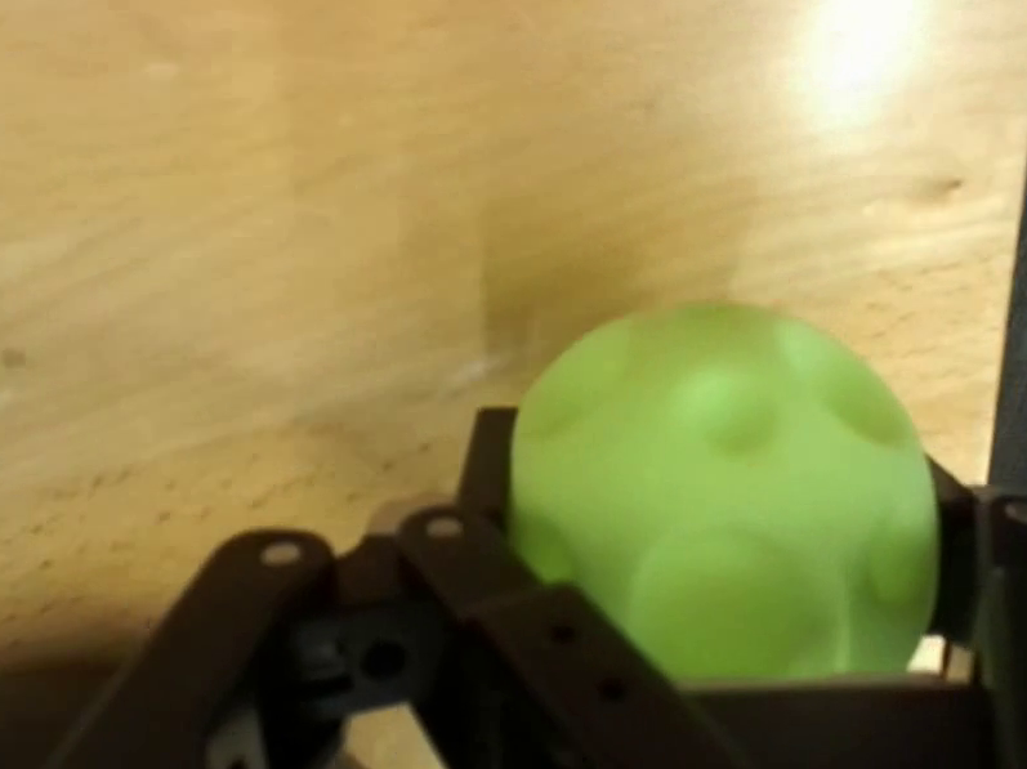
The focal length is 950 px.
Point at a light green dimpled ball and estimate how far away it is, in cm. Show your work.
Pixel: (736, 483)
Endpoints: (512, 493), (934, 493)
Size in pixels = 934 - 512 = 422 px
Physical size: about 5.8 cm
Distance from the camera = focal length * physical size / size in pixels = 950 * 5.8 / 422 = 13.1 cm
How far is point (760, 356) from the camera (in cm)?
13.1
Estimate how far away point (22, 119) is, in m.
0.14
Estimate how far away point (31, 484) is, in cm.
16.9
